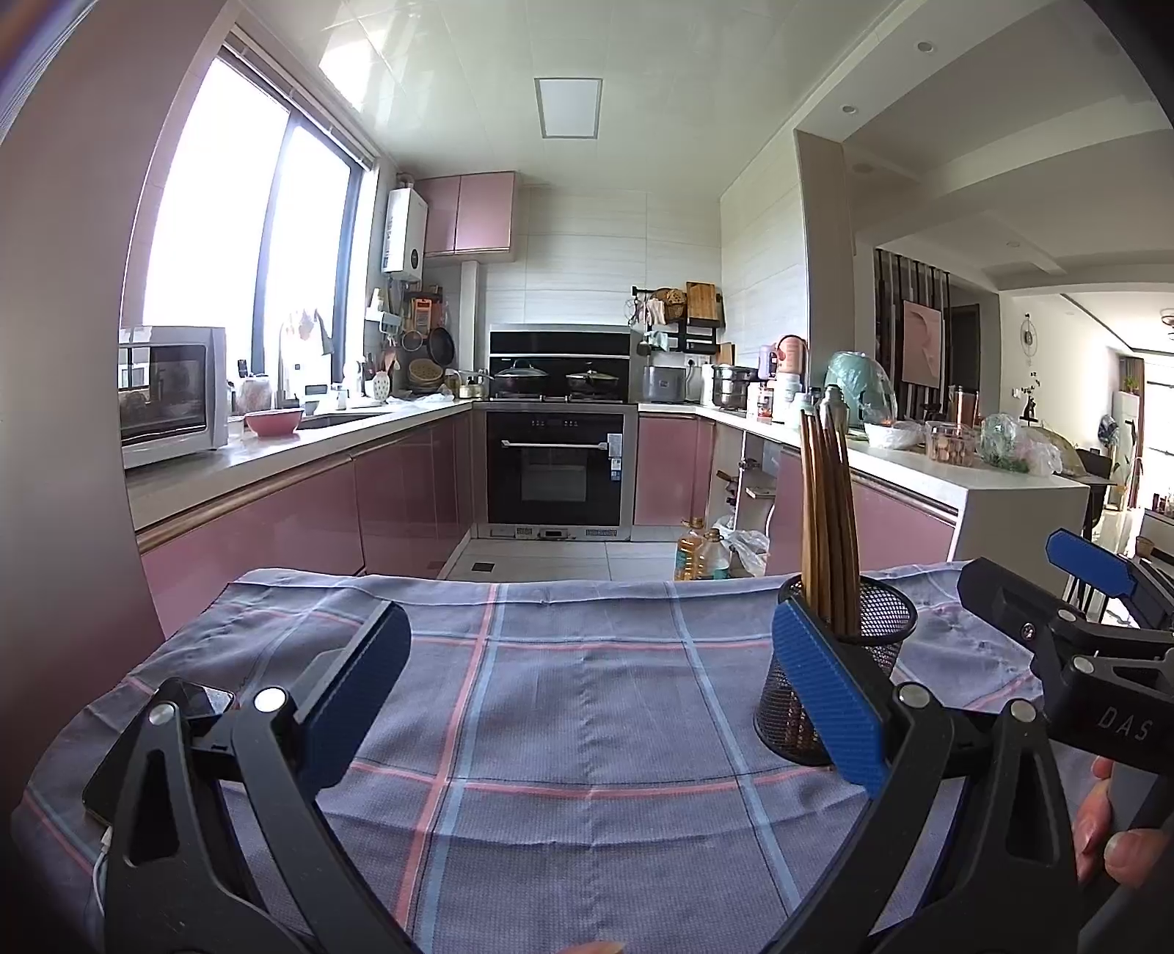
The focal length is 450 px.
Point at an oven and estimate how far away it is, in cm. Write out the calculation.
Location: (556, 468)
Edge pixels: (474, 469), (634, 472)
Span in pixels = sqrt((634 - 474)**2 + (472 - 469)**2) = 160 px
Actual span ~ 89.6 cm
Distance from the camera = focal length * actual span / span in pixels = 450 * 89.6 / 160 = 252.0 cm
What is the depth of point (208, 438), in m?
0.65
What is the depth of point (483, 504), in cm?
253.6
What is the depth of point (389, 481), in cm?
133.3
